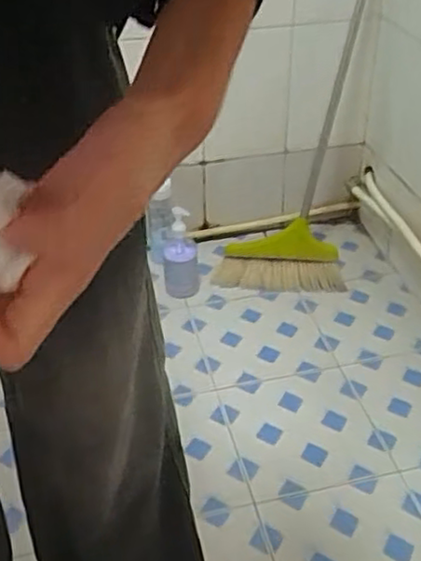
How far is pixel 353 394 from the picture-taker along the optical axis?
128.4 centimetres

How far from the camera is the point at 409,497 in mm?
1112

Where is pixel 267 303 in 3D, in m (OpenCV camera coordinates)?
(0.127, 0.051, 1.496)

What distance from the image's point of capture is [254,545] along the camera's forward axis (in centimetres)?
104.1

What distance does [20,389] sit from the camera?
2.208 feet

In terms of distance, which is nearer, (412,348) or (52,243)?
(52,243)

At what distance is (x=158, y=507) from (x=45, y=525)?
0.14m

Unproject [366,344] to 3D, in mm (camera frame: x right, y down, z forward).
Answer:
(320, 131, 1387)

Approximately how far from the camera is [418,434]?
1194 mm

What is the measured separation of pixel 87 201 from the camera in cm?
24.8

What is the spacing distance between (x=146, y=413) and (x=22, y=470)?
0.17 m

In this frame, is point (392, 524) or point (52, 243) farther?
point (392, 524)

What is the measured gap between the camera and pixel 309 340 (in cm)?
140.4

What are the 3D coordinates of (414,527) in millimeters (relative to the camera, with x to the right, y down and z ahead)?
(319, 384, 1068)

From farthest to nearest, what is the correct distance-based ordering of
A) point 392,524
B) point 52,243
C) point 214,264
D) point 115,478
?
1. point 214,264
2. point 392,524
3. point 115,478
4. point 52,243

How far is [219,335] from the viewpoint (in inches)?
55.94

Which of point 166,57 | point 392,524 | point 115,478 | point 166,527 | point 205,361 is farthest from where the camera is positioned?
point 205,361

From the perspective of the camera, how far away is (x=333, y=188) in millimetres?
1680

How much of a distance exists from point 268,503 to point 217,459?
0.12m

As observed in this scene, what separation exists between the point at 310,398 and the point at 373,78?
791mm

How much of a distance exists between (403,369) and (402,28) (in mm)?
740

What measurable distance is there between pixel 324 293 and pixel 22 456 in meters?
0.92

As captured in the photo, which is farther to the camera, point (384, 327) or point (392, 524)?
point (384, 327)
